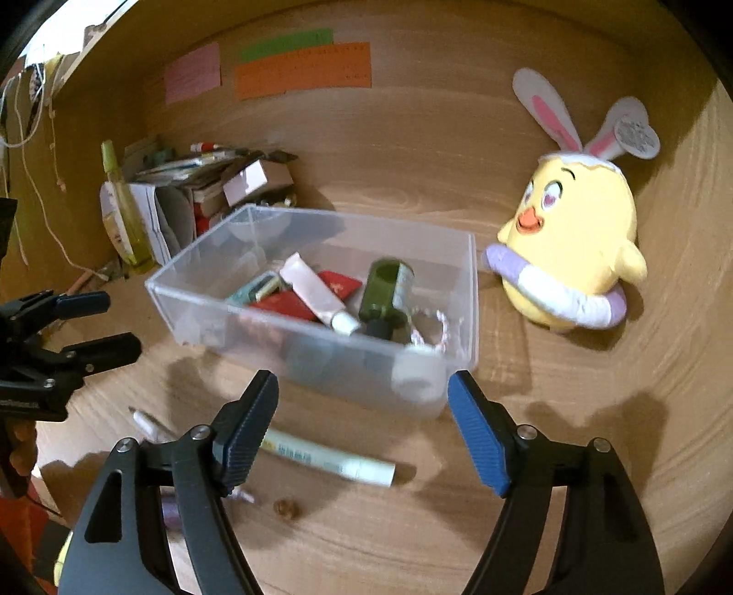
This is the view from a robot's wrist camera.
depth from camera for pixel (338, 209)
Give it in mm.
395
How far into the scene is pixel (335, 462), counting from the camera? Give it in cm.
15.4
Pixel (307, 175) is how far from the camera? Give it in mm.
375
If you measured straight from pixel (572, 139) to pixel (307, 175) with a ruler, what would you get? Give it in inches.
13.7
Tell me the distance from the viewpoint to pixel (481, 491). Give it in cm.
14.4
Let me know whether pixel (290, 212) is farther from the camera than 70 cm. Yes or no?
No
